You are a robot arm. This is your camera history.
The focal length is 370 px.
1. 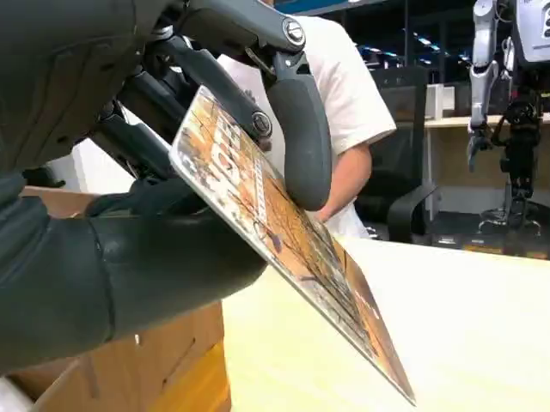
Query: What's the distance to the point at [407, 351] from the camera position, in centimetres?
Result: 29.7 centimeters.
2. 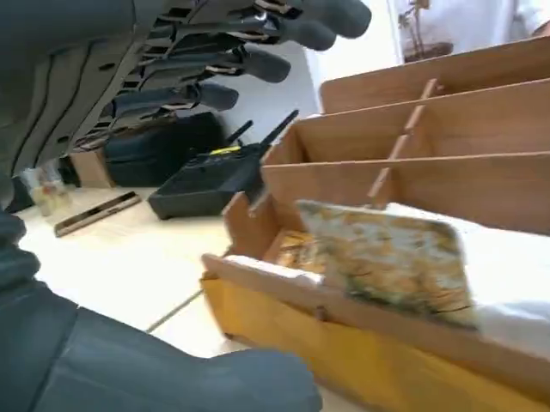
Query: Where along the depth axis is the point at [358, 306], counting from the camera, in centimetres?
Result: 14.9 centimeters.
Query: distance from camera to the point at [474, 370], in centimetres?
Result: 12.3 centimeters.
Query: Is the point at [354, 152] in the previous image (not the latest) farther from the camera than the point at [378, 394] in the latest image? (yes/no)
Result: Yes.
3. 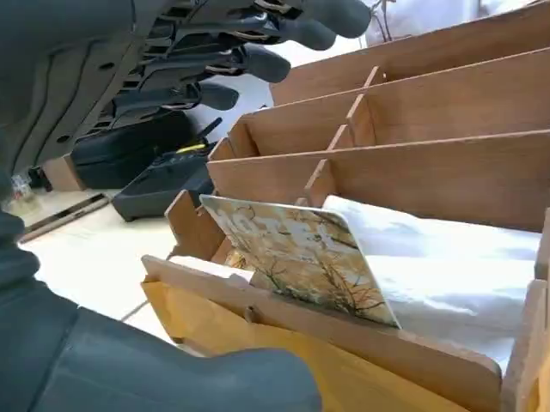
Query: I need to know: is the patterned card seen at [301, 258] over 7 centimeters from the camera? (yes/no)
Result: Yes.
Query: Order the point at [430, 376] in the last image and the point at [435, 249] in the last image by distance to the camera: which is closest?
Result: The point at [430, 376] in the last image.
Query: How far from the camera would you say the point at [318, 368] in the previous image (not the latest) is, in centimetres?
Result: 19.0 centimeters.
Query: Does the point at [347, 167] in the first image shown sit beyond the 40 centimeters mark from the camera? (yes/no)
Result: Yes.
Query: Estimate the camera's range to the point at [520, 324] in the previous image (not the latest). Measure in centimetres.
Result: 13.5 centimeters.
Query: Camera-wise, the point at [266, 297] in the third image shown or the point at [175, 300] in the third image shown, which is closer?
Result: The point at [266, 297] in the third image shown.
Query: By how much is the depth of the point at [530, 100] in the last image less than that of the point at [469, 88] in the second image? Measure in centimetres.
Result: 5.5 centimeters.
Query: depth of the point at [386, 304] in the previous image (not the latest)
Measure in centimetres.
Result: 14.1 centimeters.
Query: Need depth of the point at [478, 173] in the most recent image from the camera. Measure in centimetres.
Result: 15.5 centimeters.
